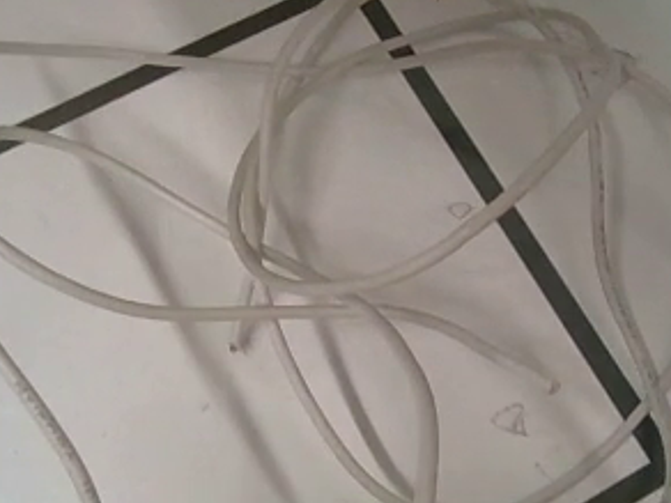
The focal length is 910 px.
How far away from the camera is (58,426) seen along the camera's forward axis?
0.139 metres

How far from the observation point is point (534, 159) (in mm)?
151

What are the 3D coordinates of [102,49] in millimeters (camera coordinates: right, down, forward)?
(-40, -35, 162)

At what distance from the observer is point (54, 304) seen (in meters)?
0.146

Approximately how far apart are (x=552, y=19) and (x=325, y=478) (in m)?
0.089

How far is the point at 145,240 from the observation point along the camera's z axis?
150mm

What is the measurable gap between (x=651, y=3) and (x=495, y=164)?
0.142 ft

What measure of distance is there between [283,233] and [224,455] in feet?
0.121

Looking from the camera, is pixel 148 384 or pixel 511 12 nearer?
pixel 148 384

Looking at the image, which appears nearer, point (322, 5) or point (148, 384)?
point (148, 384)

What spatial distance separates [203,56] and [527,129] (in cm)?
5.7

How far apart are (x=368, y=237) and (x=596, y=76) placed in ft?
0.162

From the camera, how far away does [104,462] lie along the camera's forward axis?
0.137m

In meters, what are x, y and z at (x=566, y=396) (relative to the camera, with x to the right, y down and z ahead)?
(0.036, 0.022, 0.137)

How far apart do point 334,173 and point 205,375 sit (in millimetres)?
39

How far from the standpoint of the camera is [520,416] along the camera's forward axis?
0.136 m

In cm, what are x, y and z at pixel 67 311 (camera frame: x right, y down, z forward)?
(-4.2, 1.0, 14.6)

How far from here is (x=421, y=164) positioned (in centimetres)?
15.2

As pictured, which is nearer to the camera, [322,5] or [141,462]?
[141,462]

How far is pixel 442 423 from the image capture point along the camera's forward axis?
0.449ft

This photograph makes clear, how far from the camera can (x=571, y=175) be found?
0.150 meters
